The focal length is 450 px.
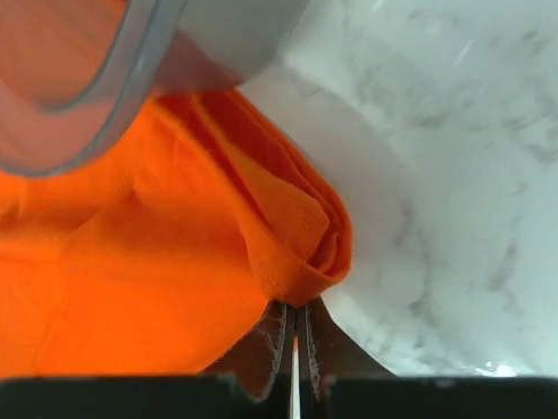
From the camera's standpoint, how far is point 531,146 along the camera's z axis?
0.407 feet

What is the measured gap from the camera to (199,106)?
0.569 feet

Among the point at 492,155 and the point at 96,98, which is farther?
the point at 492,155

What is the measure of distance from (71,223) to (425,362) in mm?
176

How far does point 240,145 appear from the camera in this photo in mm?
166

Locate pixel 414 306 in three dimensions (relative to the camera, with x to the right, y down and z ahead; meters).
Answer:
(0.046, 0.033, 0.149)

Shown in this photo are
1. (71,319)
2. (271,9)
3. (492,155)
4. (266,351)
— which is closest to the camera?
(266,351)

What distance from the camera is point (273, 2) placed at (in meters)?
0.156

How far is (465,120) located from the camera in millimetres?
133

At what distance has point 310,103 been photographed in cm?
16.0

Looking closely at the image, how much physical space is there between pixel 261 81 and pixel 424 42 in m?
0.061

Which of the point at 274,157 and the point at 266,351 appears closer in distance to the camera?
the point at 266,351

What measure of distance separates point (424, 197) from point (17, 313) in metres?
0.237

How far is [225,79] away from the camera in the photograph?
16.9 cm

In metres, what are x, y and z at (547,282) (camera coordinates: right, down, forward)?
(0.080, 0.022, 0.126)

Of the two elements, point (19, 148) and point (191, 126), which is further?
point (191, 126)

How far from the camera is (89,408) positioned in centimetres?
3.3

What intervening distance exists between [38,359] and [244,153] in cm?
18.7

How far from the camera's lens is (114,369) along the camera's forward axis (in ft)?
0.716

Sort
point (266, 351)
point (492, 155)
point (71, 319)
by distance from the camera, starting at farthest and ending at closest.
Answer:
point (71, 319) > point (492, 155) > point (266, 351)

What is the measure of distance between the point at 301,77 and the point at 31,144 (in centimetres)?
9.3

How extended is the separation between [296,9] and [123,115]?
3.71 inches

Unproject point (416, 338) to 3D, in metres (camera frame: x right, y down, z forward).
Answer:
(0.048, 0.045, 0.150)
